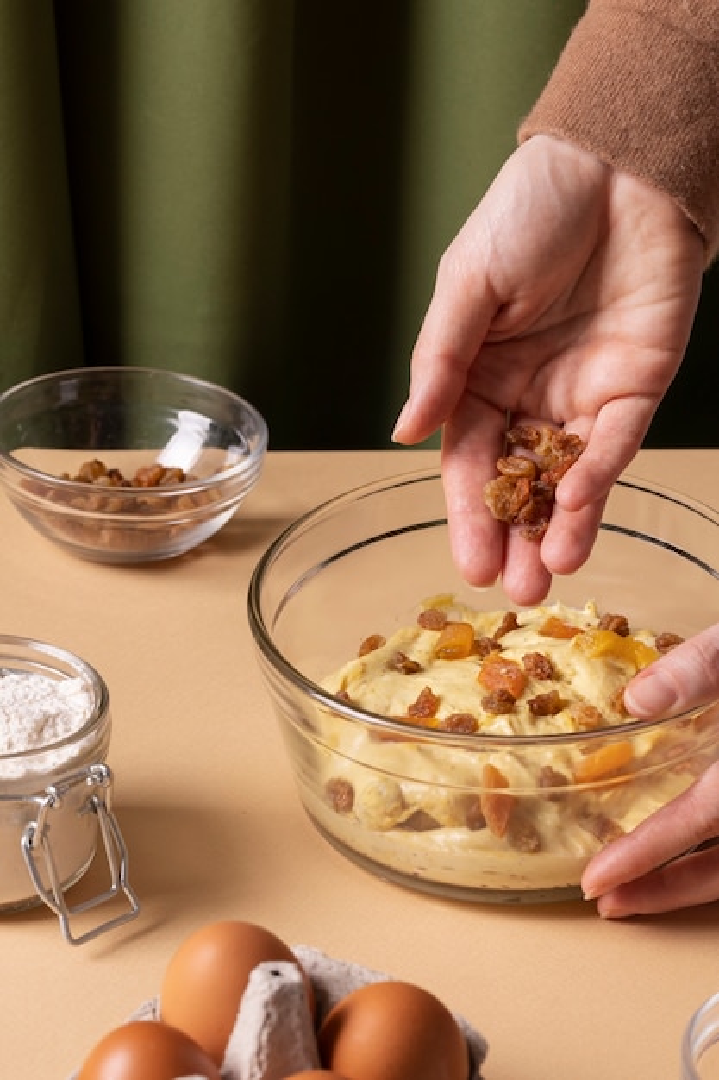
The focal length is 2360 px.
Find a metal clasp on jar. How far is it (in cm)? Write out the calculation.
Position in the image: (47, 853)
Opposite edges: (71, 773), (87, 941)
Span in pixels = sqrt((87 - 71)^2 + (941 - 773)^2) = 169 px
Physical span: about 6.2 cm
Depth = focal length * physical span / span in pixels = 2360 * 6.2 / 169 = 86.6 cm
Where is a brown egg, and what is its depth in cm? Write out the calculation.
Position in the image: (216, 979)
Opposite edges: (178, 1027), (259, 927)
Span in pixels = sqrt((259 - 178)^2 + (1027 - 927)^2) = 129 px
Physical span: about 4.1 cm
Depth = focal length * physical span / span in pixels = 2360 * 4.1 / 129 = 75.0 cm
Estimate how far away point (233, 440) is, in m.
1.237
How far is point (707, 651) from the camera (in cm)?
87.2
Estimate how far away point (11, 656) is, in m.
0.951
